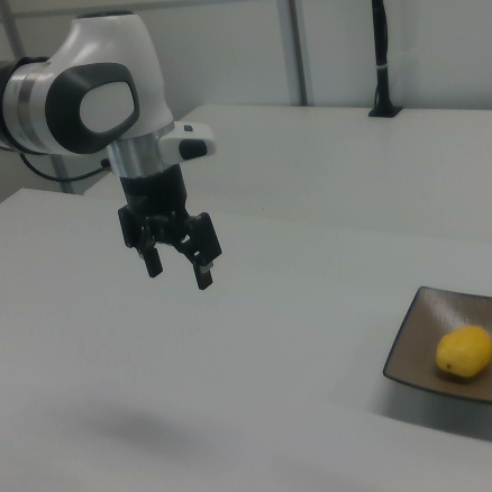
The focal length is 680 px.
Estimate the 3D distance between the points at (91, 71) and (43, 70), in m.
0.050
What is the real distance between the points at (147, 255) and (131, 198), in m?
0.117
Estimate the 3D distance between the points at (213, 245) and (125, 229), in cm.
13.9
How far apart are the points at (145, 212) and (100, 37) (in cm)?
21.1
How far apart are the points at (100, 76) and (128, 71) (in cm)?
4.8
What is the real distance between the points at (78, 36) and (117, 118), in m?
0.096
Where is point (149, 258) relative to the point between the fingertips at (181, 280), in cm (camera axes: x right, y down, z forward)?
-4.3, -2.8, 1.0
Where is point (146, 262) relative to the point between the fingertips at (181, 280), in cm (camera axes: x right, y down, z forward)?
-4.8, -2.4, 0.9
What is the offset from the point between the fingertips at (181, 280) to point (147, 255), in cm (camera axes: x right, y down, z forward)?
-4.6, -3.3, 0.5
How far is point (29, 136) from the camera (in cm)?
70.8
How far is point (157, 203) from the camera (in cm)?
81.7
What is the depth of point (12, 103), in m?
0.703
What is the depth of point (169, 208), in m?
0.824
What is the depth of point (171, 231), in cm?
84.8
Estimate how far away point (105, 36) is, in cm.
71.5
